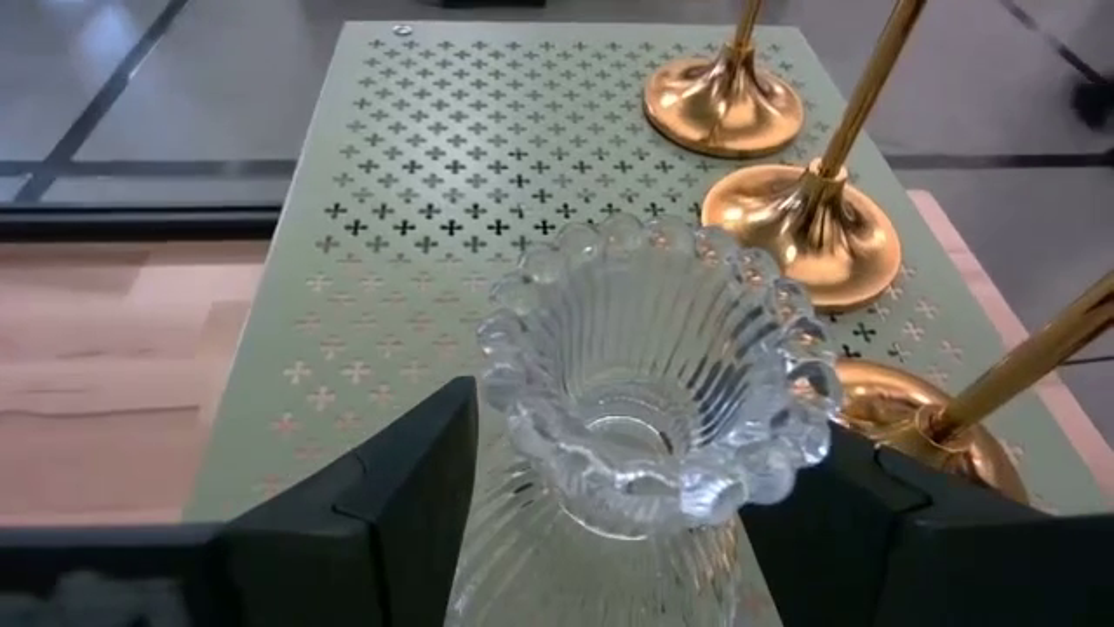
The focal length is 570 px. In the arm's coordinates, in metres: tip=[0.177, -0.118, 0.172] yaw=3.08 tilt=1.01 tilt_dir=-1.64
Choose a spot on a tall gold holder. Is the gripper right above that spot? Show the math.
Tall gold holder: pixel (724, 107)
Going straight down, the gripper lands at: (595, 484)
Gap right in the picture ≈ 0.059 m
Gap up in the picture ≈ 0.153 m
Picture right, in the arm's axes = (cos(yaw), sin(yaw)) = (cos(3.08), sin(3.08)) = (-0.998, 0.062)
Picture up, in the arm's axes = (-sin(yaw), cos(yaw)) = (-0.062, -0.998)
Move = gap right × picture right + gap up × picture up = 0.059 × (-0.998, 0.062) + 0.153 × (-0.062, -0.998) = (-0.068, -0.149) m
New position = tip + move = (0.177, -0.118) + (-0.068, -0.149) = (0.109, -0.267) m
Distance to move = √((-0.068)² + (-0.149)²) = 0.164 m
Lined up (within 0.02 m)? 0.164 ≥ 0.02, so no
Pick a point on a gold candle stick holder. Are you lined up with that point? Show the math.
Gold candle stick holder: pixel (902, 411)
Going straight down, the gripper lands at: (595, 484)
Gap right in the picture ≈ 0.077 m
Gap up in the picture ≈ 0.015 m
Picture right, in the arm's axes = (cos(yaw), sin(yaw)) = (cos(3.08), sin(3.08)) = (-0.998, 0.062)
Picture up, in the arm's axes = (-sin(yaw), cos(yaw)) = (-0.062, -0.998)
Move = gap right × picture right + gap up × picture up = 0.077 × (-0.998, 0.062) + 0.015 × (-0.062, -0.998) = (-0.078, -0.010) m
New position = tip + move = (0.177, -0.118) + (-0.078, -0.010) = (0.099, -0.128) m
Distance to move = √((-0.078)² + (-0.010)²) = 0.079 m
Lined up (within 0.02 m)? 0.079 ≥ 0.02, so no
